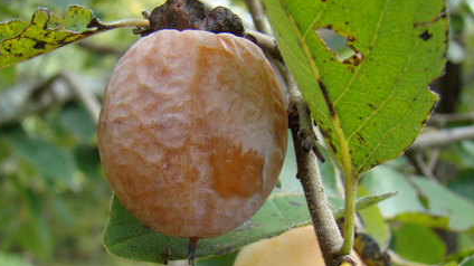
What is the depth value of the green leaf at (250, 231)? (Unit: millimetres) 144 millimetres or so.
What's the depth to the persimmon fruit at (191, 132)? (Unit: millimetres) I'd say 122 millimetres.
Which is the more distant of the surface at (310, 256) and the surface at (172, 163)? The surface at (310, 256) lies farther out.
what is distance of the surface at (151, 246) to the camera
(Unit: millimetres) Its depth is about 142 millimetres.
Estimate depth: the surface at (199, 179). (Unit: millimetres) I'd estimate 123 millimetres.
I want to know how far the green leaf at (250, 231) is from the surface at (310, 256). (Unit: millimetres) About 25 millimetres apart.
